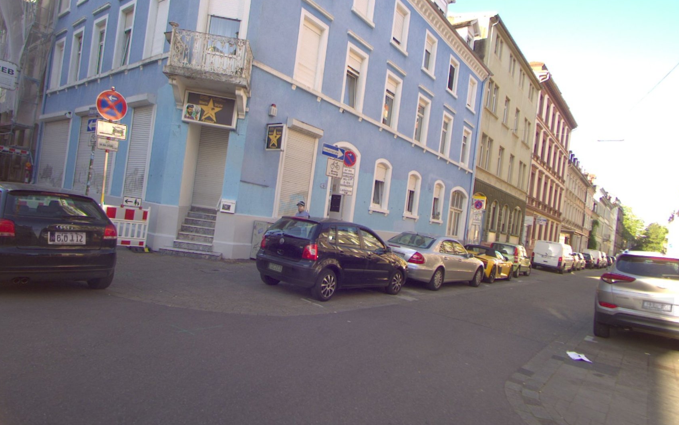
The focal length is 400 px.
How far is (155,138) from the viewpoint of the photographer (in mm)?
10770

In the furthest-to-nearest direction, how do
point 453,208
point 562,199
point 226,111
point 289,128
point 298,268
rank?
point 562,199
point 453,208
point 289,128
point 226,111
point 298,268

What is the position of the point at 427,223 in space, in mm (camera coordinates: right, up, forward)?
(4279, -508, 19428)

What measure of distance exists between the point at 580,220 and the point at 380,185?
178 ft

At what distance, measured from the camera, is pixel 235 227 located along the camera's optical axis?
10.5m

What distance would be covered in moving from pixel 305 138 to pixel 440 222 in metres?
10.7

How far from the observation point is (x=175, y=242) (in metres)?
10.1

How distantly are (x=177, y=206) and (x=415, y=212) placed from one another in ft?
37.2

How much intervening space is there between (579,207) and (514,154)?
32.5 metres

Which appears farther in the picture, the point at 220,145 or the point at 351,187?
the point at 220,145

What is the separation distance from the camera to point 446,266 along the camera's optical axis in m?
10.9

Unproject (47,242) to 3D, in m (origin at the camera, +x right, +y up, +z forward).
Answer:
(-3.73, -0.37, 4.97)

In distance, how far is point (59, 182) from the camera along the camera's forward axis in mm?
15203

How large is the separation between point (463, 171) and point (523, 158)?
12345 mm

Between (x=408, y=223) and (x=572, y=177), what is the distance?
4119 cm

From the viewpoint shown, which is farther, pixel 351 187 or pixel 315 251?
pixel 351 187

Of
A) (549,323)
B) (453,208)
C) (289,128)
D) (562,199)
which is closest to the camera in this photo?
(549,323)

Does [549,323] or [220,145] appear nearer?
[549,323]

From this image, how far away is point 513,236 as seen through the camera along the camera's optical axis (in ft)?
103

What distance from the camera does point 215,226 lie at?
1099 centimetres

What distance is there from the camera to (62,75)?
16.3 m

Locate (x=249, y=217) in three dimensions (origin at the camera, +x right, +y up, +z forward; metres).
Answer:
(-2.48, -0.12, 10.84)

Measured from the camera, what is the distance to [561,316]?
9.65 meters
